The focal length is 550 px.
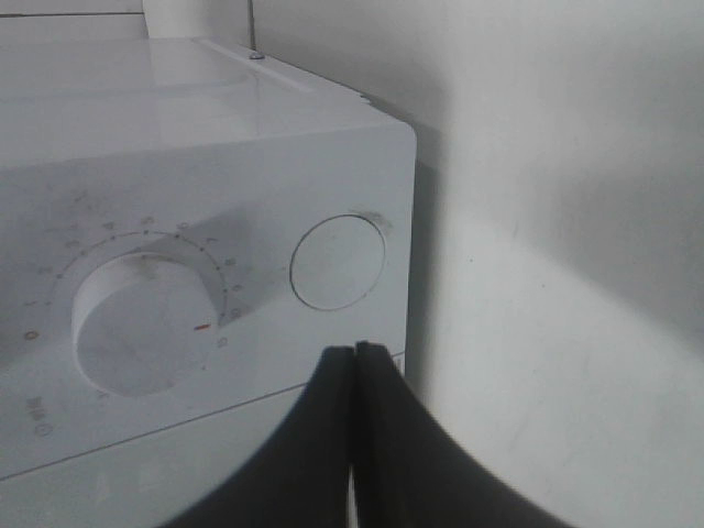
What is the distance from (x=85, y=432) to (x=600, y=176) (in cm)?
16.8

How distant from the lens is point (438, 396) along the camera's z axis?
0.772ft

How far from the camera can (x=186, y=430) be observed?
0.189m

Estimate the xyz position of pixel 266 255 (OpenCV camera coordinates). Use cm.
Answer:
(-2.7, 0.4, 17.5)

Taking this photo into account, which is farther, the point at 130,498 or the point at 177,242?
the point at 130,498

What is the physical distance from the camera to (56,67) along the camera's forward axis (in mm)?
272

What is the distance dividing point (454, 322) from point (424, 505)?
154mm

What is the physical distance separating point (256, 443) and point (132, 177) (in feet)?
0.364

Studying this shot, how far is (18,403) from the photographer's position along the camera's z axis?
0.159 meters

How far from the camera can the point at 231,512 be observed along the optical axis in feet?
0.201

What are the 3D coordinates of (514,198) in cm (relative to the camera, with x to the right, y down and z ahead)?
(5.0, -1.4, 17.0)

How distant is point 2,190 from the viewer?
0.452 ft

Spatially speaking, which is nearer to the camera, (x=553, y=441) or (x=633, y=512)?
(x=633, y=512)

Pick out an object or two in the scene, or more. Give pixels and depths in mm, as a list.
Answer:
- round button [338, 265]: 188 mm

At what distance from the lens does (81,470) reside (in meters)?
0.178

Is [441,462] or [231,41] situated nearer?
[441,462]

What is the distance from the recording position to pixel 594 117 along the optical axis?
0.451 ft

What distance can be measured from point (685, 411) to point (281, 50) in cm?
30.0
